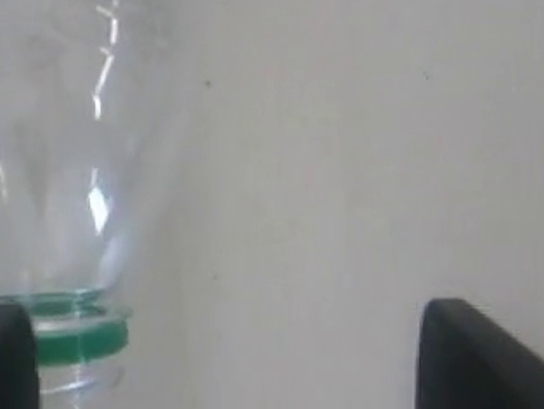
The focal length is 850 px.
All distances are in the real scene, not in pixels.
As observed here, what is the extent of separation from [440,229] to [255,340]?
51 mm

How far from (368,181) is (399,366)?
4.4 centimetres

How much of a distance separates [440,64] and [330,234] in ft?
0.16

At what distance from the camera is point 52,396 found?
19.4 centimetres

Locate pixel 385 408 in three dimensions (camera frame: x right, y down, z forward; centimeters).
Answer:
(2.7, 4.8, 20.3)

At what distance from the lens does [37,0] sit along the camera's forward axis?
19.1cm

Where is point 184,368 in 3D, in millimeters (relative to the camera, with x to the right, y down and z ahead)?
(-20, 38, 197)

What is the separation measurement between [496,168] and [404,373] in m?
0.05

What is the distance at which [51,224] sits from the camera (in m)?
0.19

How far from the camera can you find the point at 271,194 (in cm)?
19.9

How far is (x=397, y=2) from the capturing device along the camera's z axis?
20.1 centimetres

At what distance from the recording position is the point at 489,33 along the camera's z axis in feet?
0.67

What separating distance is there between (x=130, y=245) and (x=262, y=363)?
0.04m

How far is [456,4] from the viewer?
203 millimetres

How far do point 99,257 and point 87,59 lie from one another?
0.04 meters

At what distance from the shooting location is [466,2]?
0.20 m

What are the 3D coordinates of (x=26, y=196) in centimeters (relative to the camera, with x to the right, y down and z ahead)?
(-5.6, -0.2, 19.2)

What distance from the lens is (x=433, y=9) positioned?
0.664 ft
